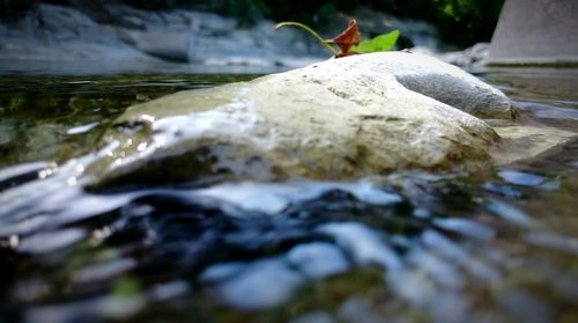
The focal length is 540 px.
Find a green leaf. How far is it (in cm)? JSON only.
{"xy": [377, 43], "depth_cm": 53.6}
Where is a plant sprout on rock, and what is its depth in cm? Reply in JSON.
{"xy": [349, 39], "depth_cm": 50.8}
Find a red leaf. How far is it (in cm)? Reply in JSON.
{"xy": [347, 38], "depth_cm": 50.8}
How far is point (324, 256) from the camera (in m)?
0.233
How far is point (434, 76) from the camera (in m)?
0.434
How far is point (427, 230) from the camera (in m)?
0.246
